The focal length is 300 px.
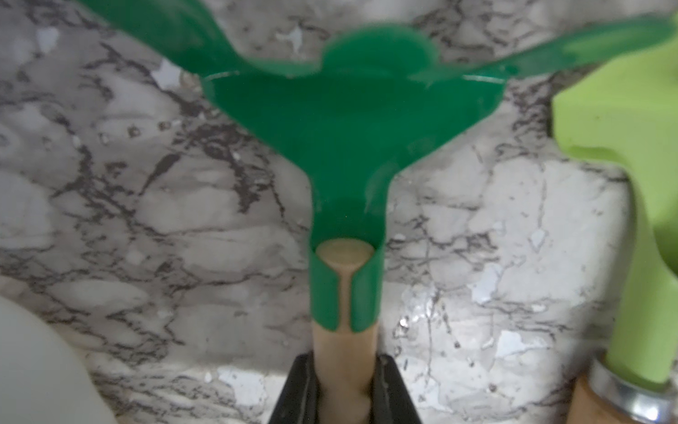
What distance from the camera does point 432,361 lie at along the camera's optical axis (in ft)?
0.339

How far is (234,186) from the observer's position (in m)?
0.084

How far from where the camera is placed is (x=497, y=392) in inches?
4.27

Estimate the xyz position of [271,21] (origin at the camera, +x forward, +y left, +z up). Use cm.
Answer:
(7.2, 1.6, 4.3)

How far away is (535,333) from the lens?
102 millimetres

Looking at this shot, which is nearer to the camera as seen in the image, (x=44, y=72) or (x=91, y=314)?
(x=44, y=72)

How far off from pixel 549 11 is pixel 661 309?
0.079 metres

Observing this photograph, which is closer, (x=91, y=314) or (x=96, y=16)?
(x=96, y=16)

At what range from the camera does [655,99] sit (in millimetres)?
73

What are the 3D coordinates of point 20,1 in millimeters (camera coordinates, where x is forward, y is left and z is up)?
(69, 74, 46)

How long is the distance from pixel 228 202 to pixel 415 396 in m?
0.087

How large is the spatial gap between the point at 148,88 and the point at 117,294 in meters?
0.057

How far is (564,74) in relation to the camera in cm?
7.7

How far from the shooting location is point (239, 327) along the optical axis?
9.7 centimetres

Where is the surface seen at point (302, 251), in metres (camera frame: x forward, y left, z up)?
(0.090, 0.010, -0.011)

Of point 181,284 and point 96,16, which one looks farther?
point 181,284

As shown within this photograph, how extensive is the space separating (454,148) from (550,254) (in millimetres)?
45

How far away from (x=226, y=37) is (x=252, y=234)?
0.159ft

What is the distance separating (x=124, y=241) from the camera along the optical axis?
0.087 meters

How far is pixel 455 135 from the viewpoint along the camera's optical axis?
0.074 metres

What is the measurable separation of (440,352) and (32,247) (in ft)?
0.410
